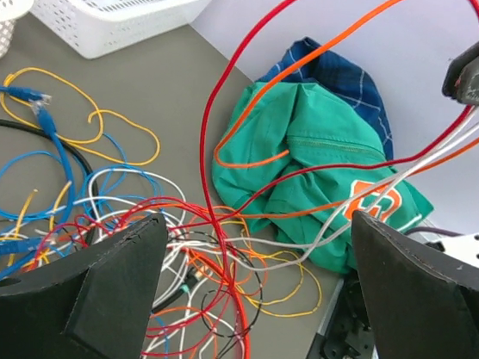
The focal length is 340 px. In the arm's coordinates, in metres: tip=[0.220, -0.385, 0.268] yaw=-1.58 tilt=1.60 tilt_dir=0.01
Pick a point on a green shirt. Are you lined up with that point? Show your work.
Green shirt: at (320, 160)
Spot straight below the gripper: (131, 351)
Gap right in the image ≈ 0.161 m
Gap up in the image ≈ 0.225 m
Image right, in the arm's axes = (cos(yaw), sin(yaw)) = (cos(-1.58), sin(-1.58)) = (-0.009, -1.000)
Image up, in the arm's axes = (-sin(yaw), cos(yaw)) = (1.000, -0.009)
Move = gap right * image right + gap up * image up = 0.161 * (-0.009, -1.000) + 0.225 * (1.000, -0.009) = (0.224, -0.163) m
New position = tip + move = (0.220, -0.385) + (0.224, -0.163) = (0.444, -0.548) m
Distance to move = sqrt(0.224^2 + (-0.163)^2) = 0.277 m
Lined up (within 0.02 m)? 0.277 >= 0.02, so no
